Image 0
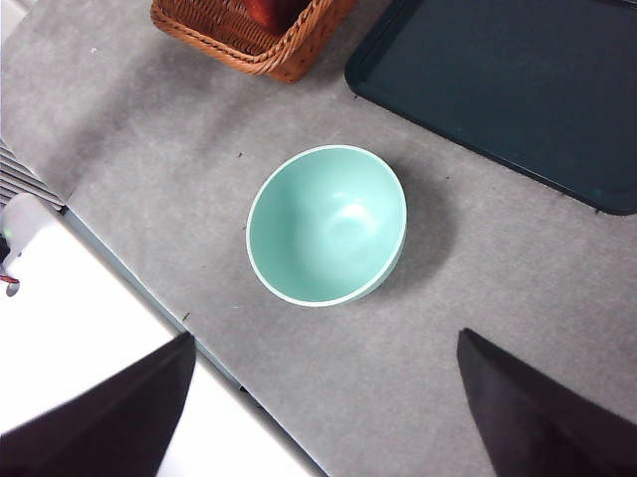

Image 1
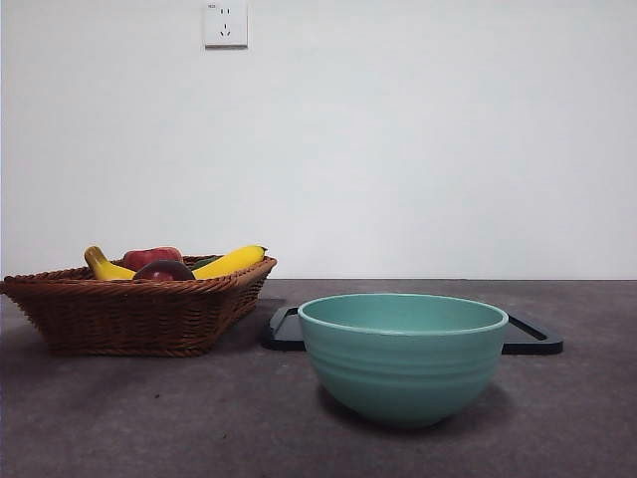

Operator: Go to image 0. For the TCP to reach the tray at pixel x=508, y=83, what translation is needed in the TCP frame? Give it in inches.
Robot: right: 6 inches, up: 2 inches, forward: 11 inches
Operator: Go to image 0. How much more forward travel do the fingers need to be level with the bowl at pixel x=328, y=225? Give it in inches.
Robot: 10 inches
